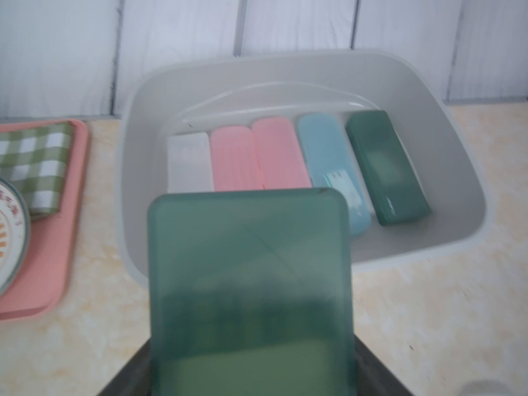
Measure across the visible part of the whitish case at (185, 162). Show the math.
Physical span ≈ 6.9 cm
Edge pixels: (167, 163), (211, 161)
Span in pixels = √((211 − 167)² + (163 − 161)²) = 44 px
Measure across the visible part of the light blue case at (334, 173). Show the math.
Physical span ≈ 6.9 cm
Edge pixels: (311, 180), (354, 168)
Span in pixels = √((354 − 311)² + (180 − 168)²) = 45 px
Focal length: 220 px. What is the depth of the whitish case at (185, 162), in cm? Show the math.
Depth = focal length × physical span / span in pixels = 220 × 6.9 / 44 = 34.5 cm
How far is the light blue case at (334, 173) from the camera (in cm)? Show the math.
Depth = focal length × physical span / span in pixels = 220 × 6.9 / 45 = 33.7 cm
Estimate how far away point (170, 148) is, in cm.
35.7
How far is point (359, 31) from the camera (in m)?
0.35
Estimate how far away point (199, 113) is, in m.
0.40
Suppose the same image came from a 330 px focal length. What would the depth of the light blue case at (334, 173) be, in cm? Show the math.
Depth = focal length × physical span / span in pixels = 330 × 6.9 / 45 = 50.6 cm
